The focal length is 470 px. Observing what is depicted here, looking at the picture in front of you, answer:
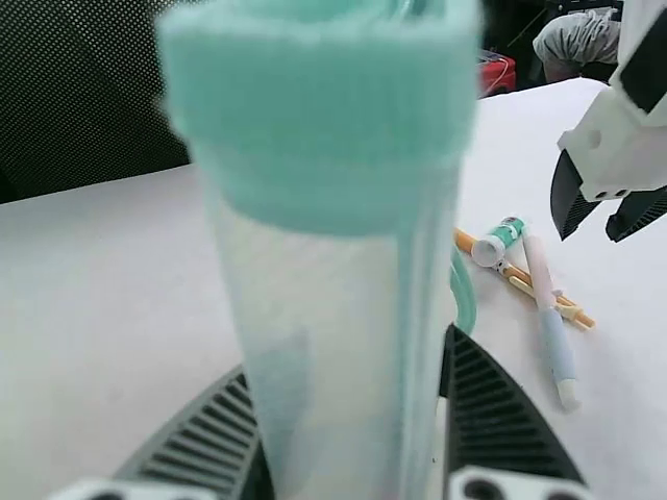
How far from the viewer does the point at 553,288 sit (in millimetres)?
328

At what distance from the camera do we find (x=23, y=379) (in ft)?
0.954

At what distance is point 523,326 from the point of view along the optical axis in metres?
0.302

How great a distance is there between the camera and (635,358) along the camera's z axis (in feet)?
0.921

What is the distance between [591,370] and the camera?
0.908ft

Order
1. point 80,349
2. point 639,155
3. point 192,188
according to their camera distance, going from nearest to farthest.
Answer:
point 639,155 → point 80,349 → point 192,188

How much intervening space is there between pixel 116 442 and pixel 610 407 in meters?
0.270

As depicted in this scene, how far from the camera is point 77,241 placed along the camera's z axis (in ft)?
1.293

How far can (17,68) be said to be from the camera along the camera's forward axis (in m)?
0.467

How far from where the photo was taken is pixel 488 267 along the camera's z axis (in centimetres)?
34.5

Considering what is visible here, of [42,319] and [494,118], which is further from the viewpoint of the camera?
[494,118]

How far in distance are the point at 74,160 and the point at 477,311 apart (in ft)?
1.570

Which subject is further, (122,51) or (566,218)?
(122,51)

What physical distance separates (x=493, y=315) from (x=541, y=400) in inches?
2.51

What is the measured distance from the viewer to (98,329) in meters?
0.319

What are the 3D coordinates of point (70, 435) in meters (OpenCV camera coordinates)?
(-0.146, 0.101, 0.261)

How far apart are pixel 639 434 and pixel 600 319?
0.265ft

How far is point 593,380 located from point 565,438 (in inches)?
1.74

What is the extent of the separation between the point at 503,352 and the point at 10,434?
0.947 feet

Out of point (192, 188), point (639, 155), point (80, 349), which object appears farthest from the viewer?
point (192, 188)

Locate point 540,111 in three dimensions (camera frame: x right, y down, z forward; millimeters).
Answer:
(235, -160, 540)

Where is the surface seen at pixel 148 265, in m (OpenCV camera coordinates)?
(-0.144, 0.010, 0.367)

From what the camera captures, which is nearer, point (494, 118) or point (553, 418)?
point (553, 418)
